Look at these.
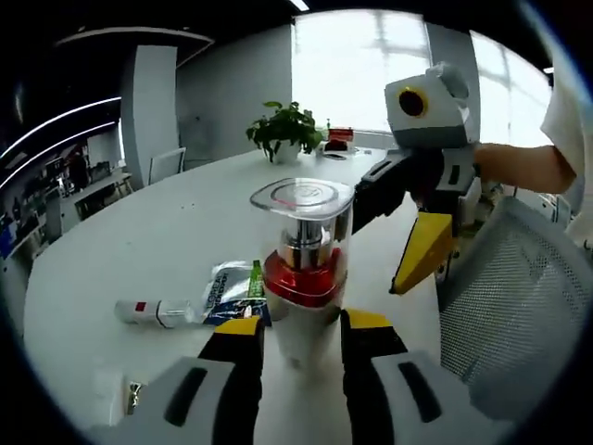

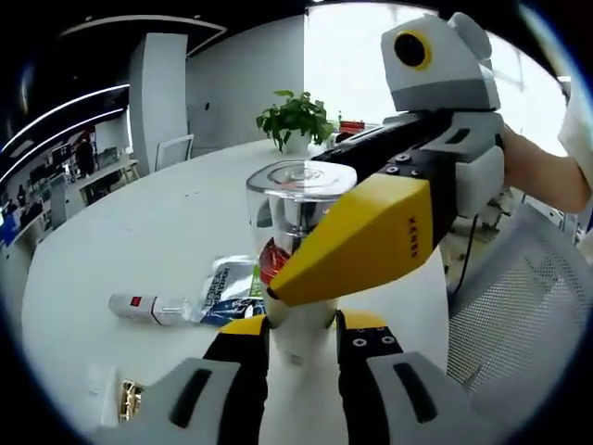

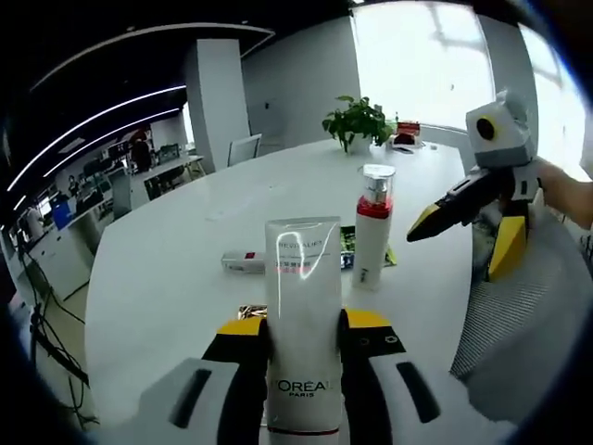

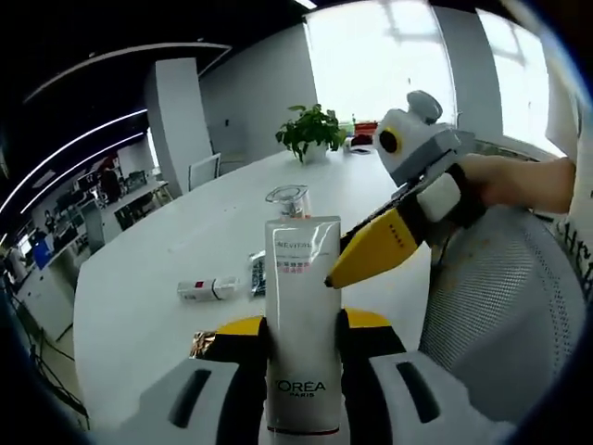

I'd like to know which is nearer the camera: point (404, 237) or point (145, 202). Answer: point (404, 237)
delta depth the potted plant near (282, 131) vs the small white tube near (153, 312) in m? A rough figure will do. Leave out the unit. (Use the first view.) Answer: 0.70
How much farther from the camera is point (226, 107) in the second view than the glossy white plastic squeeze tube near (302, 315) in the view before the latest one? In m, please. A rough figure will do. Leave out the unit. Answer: 2.40
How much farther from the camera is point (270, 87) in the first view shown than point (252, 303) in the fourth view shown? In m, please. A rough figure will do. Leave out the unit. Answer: 1.86
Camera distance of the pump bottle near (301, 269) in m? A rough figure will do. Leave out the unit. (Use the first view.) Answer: 0.08
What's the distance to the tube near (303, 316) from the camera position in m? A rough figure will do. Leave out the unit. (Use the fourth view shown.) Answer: 0.10
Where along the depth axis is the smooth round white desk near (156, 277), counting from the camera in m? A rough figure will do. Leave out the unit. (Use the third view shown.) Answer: 0.31
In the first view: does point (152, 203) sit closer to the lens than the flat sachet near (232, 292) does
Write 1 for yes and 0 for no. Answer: 0
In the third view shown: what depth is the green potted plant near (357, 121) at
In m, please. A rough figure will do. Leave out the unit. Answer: 0.88
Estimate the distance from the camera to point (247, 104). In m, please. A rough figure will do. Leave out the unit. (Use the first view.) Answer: 2.33
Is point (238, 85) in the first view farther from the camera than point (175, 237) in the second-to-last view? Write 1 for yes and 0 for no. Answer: 1
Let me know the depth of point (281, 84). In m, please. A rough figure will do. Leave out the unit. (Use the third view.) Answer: 2.64
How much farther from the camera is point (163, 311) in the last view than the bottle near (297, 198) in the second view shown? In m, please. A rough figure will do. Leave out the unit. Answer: 0.21
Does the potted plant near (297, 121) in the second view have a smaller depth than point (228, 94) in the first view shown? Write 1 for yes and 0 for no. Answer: 1
